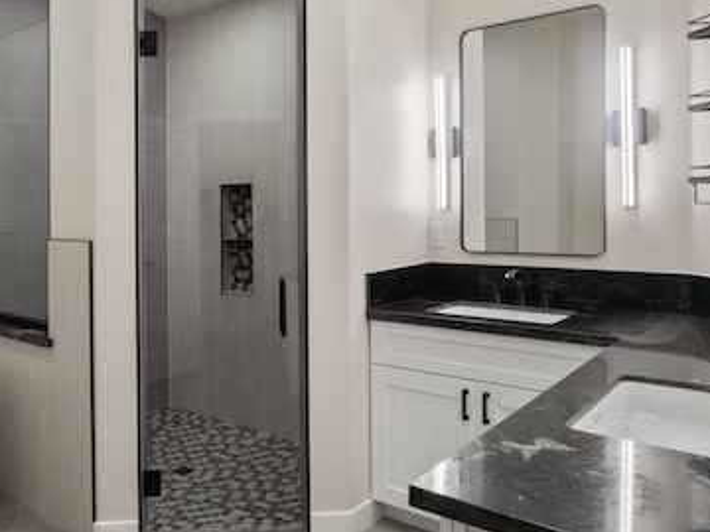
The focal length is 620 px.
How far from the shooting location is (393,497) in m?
2.76

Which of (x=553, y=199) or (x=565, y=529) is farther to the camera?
(x=553, y=199)

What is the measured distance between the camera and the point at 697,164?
2704mm

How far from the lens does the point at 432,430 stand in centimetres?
266

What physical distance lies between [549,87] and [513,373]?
136 cm

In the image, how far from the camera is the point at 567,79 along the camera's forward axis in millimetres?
2980

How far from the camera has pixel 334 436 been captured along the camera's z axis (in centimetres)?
265

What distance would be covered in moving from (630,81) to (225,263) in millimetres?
1900

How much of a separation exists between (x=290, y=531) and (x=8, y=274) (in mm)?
1825

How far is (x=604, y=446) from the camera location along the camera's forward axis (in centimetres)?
121

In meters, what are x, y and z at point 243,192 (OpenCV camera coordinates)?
(-0.50, -0.33, 2.71)

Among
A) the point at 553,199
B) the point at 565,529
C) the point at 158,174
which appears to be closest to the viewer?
the point at 565,529

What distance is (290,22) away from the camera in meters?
2.61

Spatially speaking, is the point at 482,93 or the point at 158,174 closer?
the point at 158,174

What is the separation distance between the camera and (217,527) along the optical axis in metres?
2.60

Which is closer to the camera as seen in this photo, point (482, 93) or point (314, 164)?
point (314, 164)

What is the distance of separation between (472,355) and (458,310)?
0.42 meters

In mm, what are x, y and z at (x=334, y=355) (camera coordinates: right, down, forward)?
(-100, 377, 2652)

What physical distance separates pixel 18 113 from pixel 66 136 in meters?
0.69

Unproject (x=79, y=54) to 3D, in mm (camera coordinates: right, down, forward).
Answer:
(-1113, -861, 2336)

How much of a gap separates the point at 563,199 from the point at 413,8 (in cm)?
117

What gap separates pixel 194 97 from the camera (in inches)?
104

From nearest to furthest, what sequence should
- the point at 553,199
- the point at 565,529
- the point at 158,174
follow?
the point at 565,529 < the point at 158,174 < the point at 553,199
